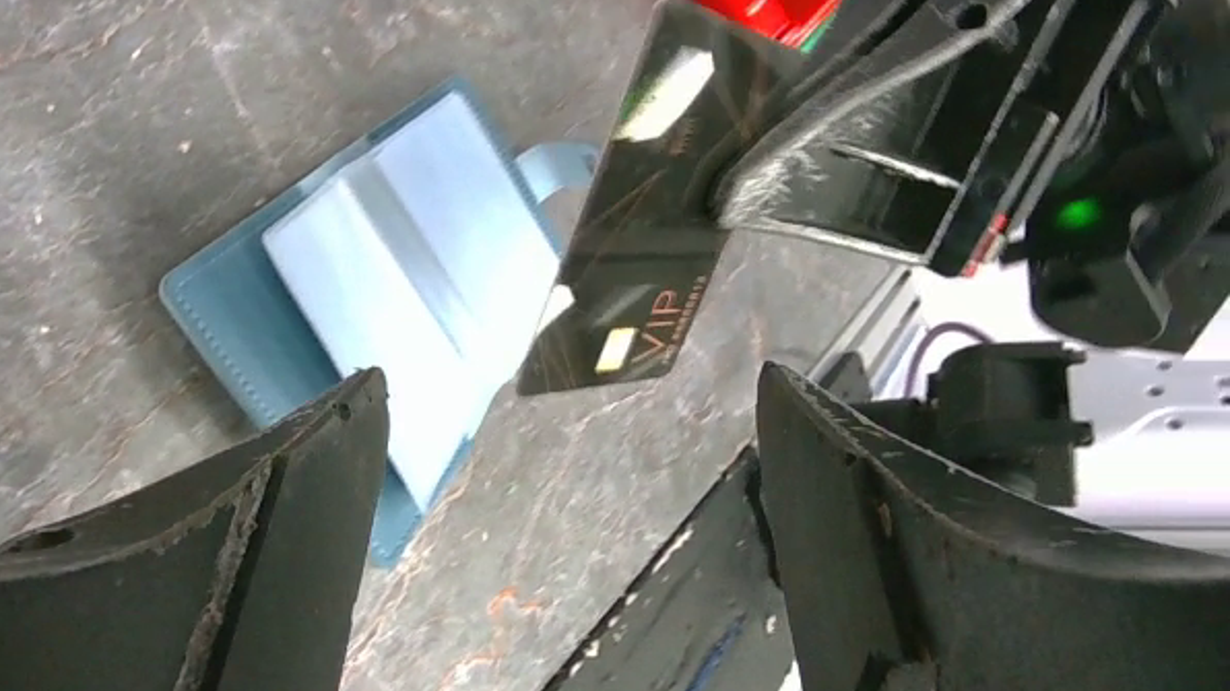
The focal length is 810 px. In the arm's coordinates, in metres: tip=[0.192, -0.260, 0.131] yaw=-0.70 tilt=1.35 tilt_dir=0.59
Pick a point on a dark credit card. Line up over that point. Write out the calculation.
Dark credit card: at (708, 83)
Where the gripper would land: (233, 456)
Error right in the image ≈ 0.013 m
Error up in the image ≈ 0.063 m
Image right, in the arm's axes = (cos(yaw), sin(yaw)) = (cos(-0.70), sin(-0.70)) = (0.765, -0.644)
Image up, in the arm's axes = (-sin(yaw), cos(yaw)) = (0.644, 0.765)
Move = error right × image right + error up × image up = 0.013 × (0.765, -0.644) + 0.063 × (0.644, 0.765) = (0.051, 0.040) m
New position = tip + move = (0.192, -0.260) + (0.051, 0.040) = (0.243, -0.220) m
Distance to move = √(0.051² + 0.040²) = 0.065 m
Lined up already (within 0.02 m)? 0.065 ≥ 0.02, so no
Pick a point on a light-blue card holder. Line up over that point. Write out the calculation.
Light-blue card holder: at (407, 262)
Where the gripper would land: (233, 456)
Error right in the image ≈ 0.044 m
Error up in the image ≈ 0.067 m
Image right, in the arm's axes = (cos(yaw), sin(yaw)) = (cos(-0.70), sin(-0.70)) = (0.765, -0.644)
Image up, in the arm's axes = (-sin(yaw), cos(yaw)) = (0.644, 0.765)
Move = error right × image right + error up × image up = 0.044 × (0.765, -0.644) + 0.067 × (0.644, 0.765) = (0.077, 0.023) m
New position = tip + move = (0.192, -0.260) + (0.077, 0.023) = (0.269, -0.237) m
Distance to move = √(0.077² + 0.023²) = 0.080 m
Lined up already (within 0.02 m)? 0.080 ≥ 0.02, so no
